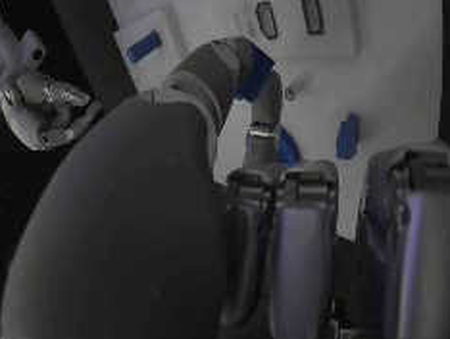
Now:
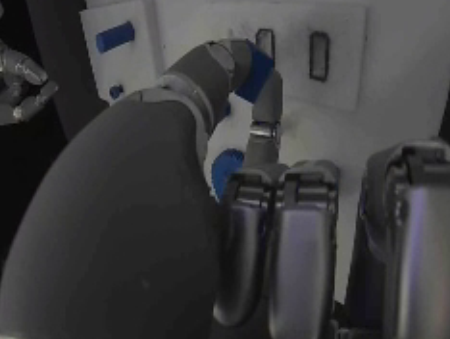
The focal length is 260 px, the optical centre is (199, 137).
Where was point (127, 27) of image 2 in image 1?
[153, 36]
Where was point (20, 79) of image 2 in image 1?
[67, 105]
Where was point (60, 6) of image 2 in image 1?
[97, 33]
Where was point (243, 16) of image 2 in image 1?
out of view
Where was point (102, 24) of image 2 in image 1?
[132, 39]
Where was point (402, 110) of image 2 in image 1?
[401, 41]
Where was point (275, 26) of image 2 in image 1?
out of view
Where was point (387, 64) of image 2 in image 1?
[375, 0]
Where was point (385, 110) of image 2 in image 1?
[385, 46]
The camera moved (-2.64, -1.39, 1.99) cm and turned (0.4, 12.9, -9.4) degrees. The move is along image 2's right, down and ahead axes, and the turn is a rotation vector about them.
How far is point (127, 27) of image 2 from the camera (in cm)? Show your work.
Match in image 1: (153, 36)
Lens distortion: too large to triangulate
Depth ≈ 24.5 cm
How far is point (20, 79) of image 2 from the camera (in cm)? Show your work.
Match in image 1: (67, 105)
Lens distortion: too large to triangulate
Depth ≈ 28.7 cm
